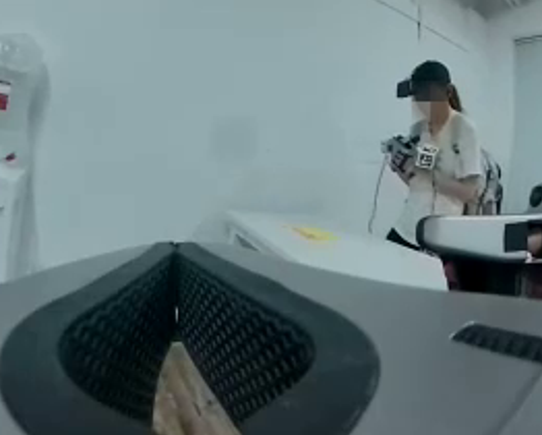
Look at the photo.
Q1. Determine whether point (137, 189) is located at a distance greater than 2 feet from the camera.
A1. yes

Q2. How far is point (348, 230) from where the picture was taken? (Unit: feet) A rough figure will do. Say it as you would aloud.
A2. five feet

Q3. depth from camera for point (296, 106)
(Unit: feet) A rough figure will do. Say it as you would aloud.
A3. five feet

